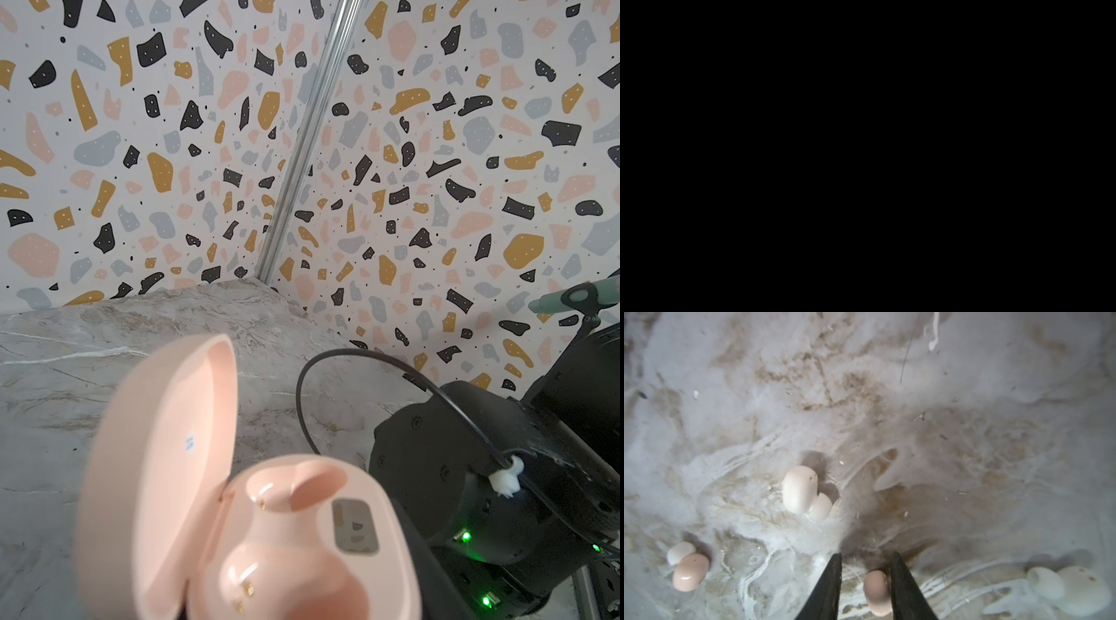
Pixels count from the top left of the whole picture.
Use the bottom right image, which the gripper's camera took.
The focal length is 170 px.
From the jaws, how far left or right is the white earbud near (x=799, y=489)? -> 0.029 m left.
